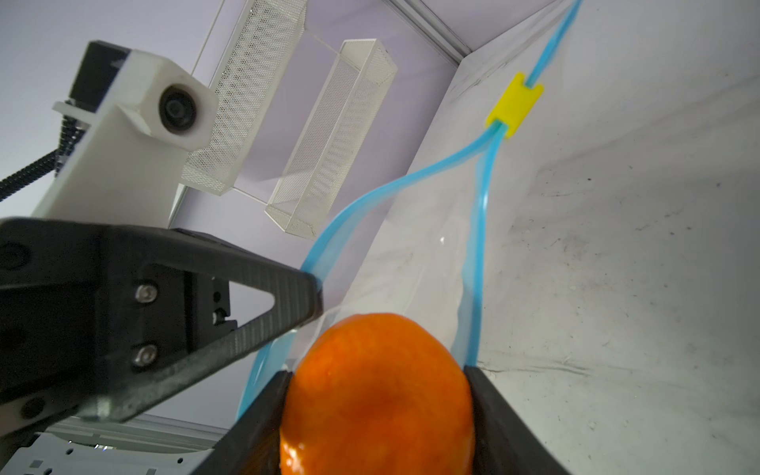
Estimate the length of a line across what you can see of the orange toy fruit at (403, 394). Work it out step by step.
Actual size: about 5.5 cm
Edges: (287, 394), (470, 394)
Apparent size = 470 - 287 = 183 px
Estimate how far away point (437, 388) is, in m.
0.07
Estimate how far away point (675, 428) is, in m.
0.14
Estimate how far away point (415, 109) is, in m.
0.62
